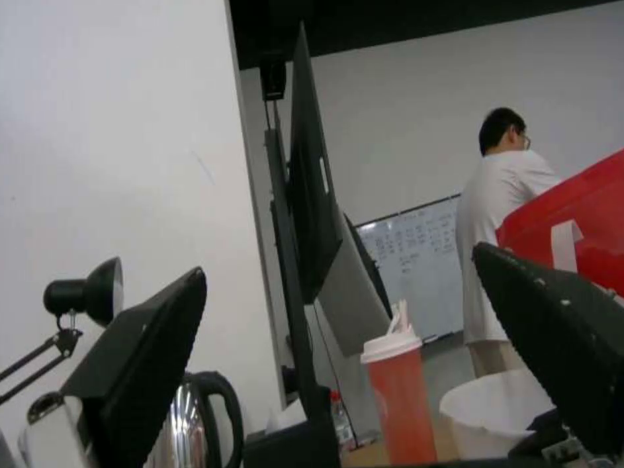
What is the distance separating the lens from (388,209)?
2937mm

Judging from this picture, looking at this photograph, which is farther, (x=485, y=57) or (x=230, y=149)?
(x=485, y=57)

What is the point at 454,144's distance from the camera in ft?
10.07

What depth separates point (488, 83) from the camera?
125.96 inches

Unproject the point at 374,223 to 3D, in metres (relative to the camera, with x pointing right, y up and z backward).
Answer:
(0.550, 0.068, -2.841)

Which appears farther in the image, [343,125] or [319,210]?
[343,125]

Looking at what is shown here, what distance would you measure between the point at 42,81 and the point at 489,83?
3.51 m

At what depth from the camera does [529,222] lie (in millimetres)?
469

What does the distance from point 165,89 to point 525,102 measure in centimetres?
346.7

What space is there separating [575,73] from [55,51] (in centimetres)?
423.2

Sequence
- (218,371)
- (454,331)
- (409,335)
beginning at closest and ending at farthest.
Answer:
1. (409,335)
2. (218,371)
3. (454,331)

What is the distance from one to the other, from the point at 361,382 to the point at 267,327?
6.826 ft

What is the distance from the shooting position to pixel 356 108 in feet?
10.14

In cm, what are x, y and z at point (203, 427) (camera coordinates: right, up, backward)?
(-24.2, -32.5, -71.1)

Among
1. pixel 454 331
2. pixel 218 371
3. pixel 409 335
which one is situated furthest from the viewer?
pixel 454 331

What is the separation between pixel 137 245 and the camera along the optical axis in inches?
33.81

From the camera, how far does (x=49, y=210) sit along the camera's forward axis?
85.1 cm

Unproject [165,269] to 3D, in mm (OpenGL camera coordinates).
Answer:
(-392, -71, -856)

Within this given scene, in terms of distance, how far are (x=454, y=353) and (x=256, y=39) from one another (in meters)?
2.72

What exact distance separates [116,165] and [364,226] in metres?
2.18

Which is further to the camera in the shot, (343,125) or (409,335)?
(343,125)

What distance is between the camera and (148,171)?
34.93 inches

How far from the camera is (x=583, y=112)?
3.20 metres
